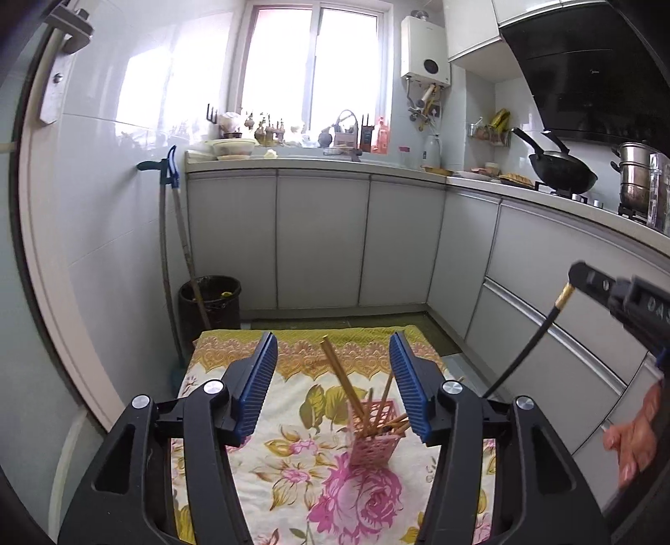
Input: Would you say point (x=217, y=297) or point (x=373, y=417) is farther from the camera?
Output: point (x=217, y=297)
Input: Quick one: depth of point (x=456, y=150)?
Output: 1.405 meters
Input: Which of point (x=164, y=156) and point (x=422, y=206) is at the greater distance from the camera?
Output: point (x=422, y=206)
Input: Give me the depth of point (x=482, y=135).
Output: 1.227 meters
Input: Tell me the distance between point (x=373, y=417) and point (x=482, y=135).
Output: 1.611 meters
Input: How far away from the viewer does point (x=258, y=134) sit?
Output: 1.415 meters
